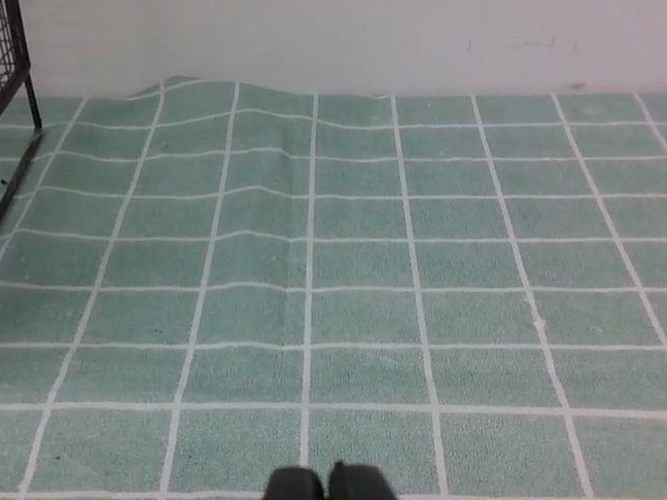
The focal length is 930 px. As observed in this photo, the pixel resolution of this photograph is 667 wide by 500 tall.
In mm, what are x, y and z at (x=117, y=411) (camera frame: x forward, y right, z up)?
(352, -83, -62)

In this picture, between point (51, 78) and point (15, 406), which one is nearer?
point (15, 406)

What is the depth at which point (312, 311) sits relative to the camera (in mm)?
406

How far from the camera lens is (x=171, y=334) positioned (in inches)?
15.40

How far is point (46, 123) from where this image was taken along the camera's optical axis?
0.552 metres

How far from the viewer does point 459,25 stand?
57.1 cm

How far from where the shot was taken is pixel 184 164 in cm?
51.3

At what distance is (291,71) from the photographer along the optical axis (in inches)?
23.01

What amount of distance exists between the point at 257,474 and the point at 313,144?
25.5cm

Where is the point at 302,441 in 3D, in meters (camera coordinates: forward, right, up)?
(0.338, -0.011, -0.070)

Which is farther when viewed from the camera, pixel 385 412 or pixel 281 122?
pixel 281 122

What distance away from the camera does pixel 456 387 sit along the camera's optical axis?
364 mm

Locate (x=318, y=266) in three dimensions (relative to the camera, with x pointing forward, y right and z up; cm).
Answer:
(43.4, -0.7, -0.8)

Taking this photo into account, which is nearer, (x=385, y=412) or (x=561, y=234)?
(x=385, y=412)

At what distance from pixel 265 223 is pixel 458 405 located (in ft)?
0.507

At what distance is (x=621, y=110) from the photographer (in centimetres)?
57.5

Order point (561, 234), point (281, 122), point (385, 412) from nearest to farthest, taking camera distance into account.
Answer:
1. point (385, 412)
2. point (561, 234)
3. point (281, 122)

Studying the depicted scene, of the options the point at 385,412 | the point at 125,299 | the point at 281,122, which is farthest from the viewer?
the point at 281,122

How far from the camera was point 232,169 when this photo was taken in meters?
0.508

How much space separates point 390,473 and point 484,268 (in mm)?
138

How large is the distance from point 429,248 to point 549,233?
2.37 inches

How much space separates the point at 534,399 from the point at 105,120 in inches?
12.52

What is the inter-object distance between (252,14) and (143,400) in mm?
287
